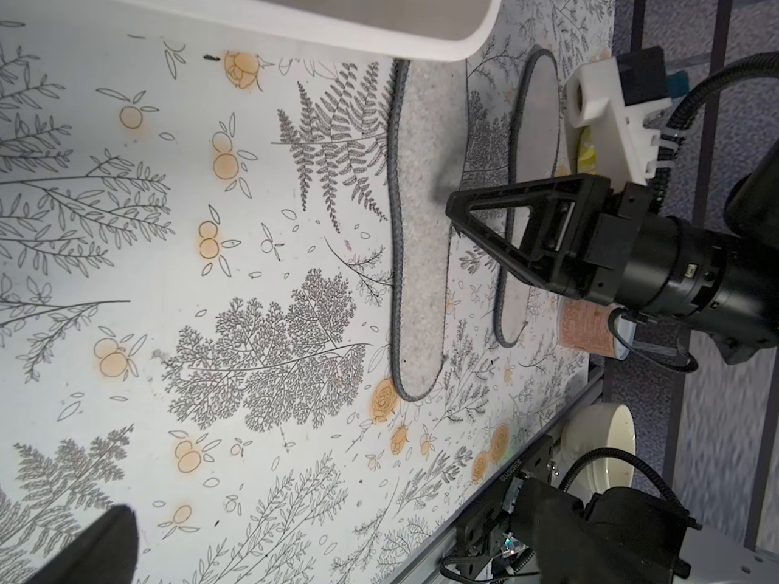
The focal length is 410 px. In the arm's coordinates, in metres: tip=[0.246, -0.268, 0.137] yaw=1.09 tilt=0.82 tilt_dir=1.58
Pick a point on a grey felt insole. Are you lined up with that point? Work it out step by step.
Grey felt insole: at (428, 110)
Where the gripper would land if it went straight down: (148, 388)
Offset right in the image ≈ 0.193 m
Offset up in the image ≈ 0.142 m
Image right, in the arm's axes = (cos(yaw), sin(yaw)) = (cos(1.09), sin(1.09)) = (0.462, 0.887)
Image up, in the arm's axes = (-sin(yaw), cos(yaw)) = (-0.887, 0.462)
Move = offset right · image right + offset up · image up = 0.193 · (0.462, 0.887) + 0.142 · (-0.887, 0.462) = (-0.037, 0.237) m
New position = tip + move = (0.246, -0.268) + (-0.037, 0.237) = (0.209, -0.031) m
Length of the move = √((-0.037)² + 0.237²) = 0.240 m
Lined up (within 0.02 m)? 0.240 ≥ 0.02, so no
